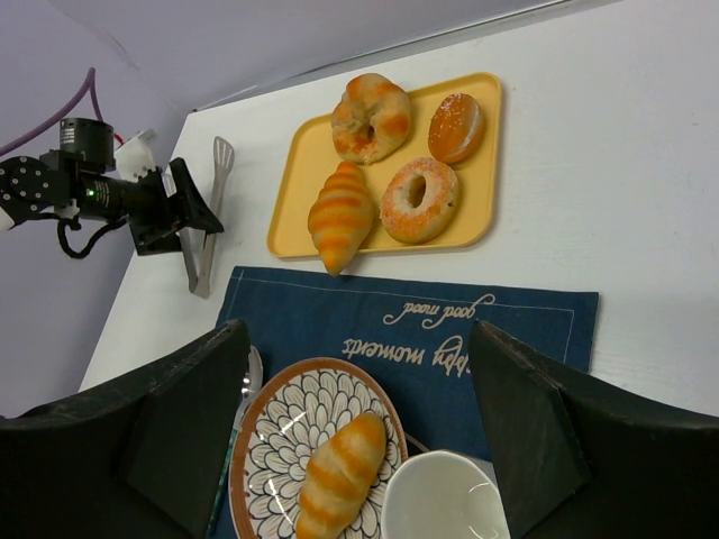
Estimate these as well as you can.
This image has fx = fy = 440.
pixel [664, 249] distance from viewpoint = 35.1 centimetres.
pixel [534, 382] distance from viewpoint = 8.9 centimetres.
pixel [111, 394] distance from viewpoint = 8.3 centimetres.
pixel [93, 399] distance from viewpoint = 8.0 centimetres.
pixel [602, 352] distance from viewpoint = 34.8 centimetres.
